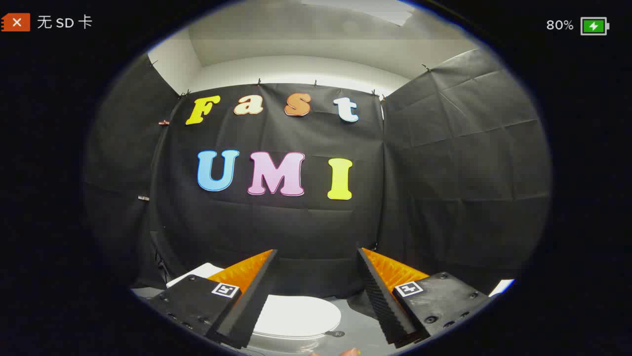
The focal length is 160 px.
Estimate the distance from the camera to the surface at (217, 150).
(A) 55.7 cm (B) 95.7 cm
(B)
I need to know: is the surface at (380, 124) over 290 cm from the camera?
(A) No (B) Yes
(A)
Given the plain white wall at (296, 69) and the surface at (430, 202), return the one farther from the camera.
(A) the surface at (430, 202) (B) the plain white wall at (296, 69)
(B)
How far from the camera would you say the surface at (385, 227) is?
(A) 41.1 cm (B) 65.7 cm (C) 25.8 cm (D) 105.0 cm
(D)
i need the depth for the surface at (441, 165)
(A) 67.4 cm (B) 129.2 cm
(A)
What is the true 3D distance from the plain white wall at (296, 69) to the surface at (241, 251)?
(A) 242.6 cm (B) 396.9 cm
(A)
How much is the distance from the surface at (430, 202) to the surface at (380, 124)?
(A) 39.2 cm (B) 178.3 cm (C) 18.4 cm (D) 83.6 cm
(D)
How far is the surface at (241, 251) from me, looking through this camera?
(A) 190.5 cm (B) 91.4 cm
(B)
